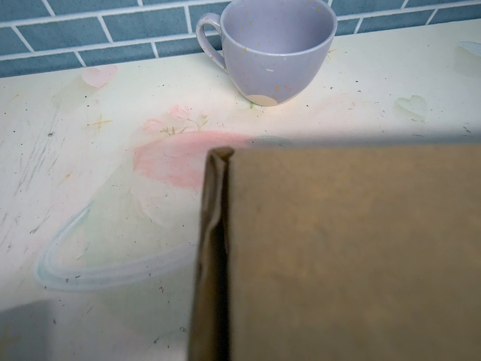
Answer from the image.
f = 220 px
How far is it, along the gripper's heading, from the fingertips to the lavender speckled ceramic mug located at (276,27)? Reply in plain English.
Counting only the direction the gripper points, the lavender speckled ceramic mug is ahead of the jaw tips by 0.264 meters.
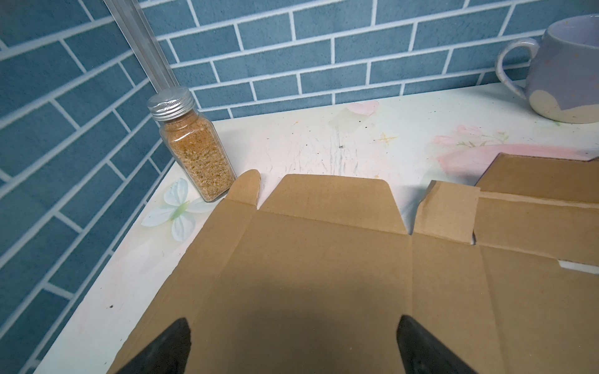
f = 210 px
How far is it, along the gripper's heading, from the fingertips to the box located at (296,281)? Reply in plain English.
Counting only the direction the gripper points, the box is ahead of the jaw tips by 0.078 meters.
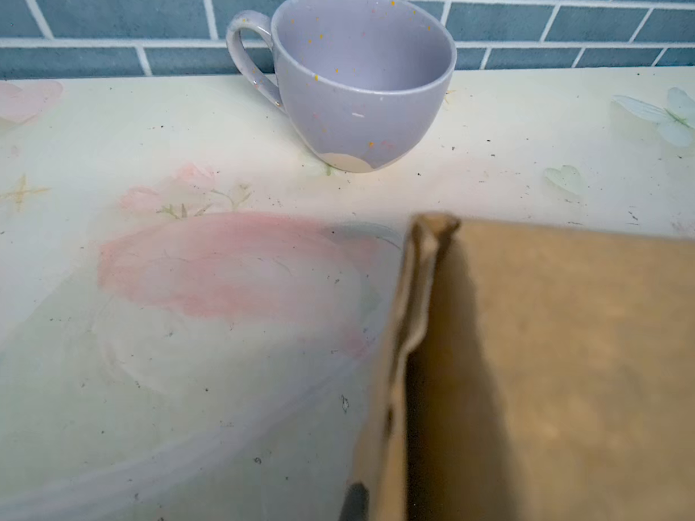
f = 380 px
How far is it, along the gripper's heading, from the fingertips to the lavender speckled ceramic mug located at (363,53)? Reply in plain English.
Counting only the direction the gripper points, the lavender speckled ceramic mug is ahead of the jaw tips by 0.277 meters.
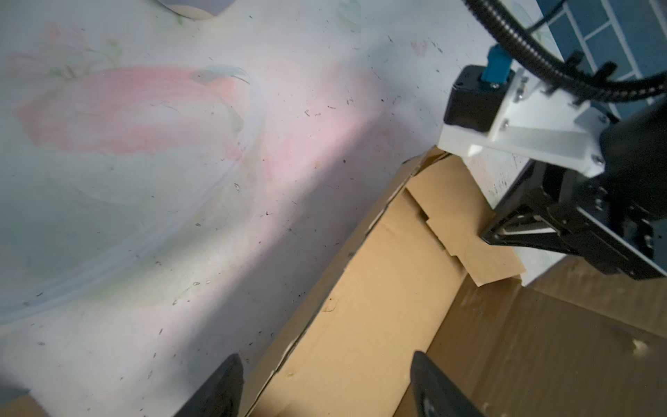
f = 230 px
How far is it, along the gripper's heading, from the fingertips to the box located at (557,348)? Reply in plain English.
Counting only the direction the gripper points, the box located at (557,348) is ahead of the jaw tips by 0.068 meters.
